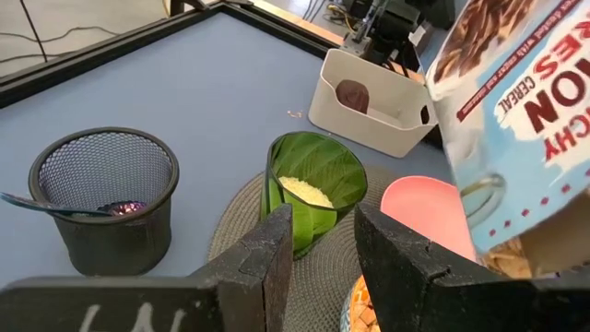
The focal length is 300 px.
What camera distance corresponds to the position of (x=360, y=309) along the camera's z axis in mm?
249

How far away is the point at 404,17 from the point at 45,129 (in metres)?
0.606

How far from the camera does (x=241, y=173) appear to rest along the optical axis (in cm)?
37.7

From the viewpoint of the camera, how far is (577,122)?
141 mm

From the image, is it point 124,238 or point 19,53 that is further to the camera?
point 19,53

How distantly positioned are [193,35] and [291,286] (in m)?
0.504

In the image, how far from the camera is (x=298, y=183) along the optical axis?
313mm

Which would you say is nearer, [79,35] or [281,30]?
[281,30]

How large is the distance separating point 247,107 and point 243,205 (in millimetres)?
190

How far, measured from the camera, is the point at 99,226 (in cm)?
19.0

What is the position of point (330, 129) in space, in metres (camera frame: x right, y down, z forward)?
(0.054, -0.064, 0.487)

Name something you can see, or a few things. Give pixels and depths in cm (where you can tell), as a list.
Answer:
- dark red fruit (353, 94): 48.2 cm
- clear tub (370, 110)
- dark mesh cup (102, 199)
- green cup (309, 188): 31.4 cm
- purple spoon (29, 204): 16.7 cm

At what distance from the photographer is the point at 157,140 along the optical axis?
0.242m

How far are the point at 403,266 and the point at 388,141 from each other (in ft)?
1.423

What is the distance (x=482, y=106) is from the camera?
20.5 centimetres

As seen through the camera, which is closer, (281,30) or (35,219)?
(35,219)

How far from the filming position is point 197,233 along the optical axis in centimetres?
30.5

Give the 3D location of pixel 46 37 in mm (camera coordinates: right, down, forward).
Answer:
(-1471, -771, 1731)
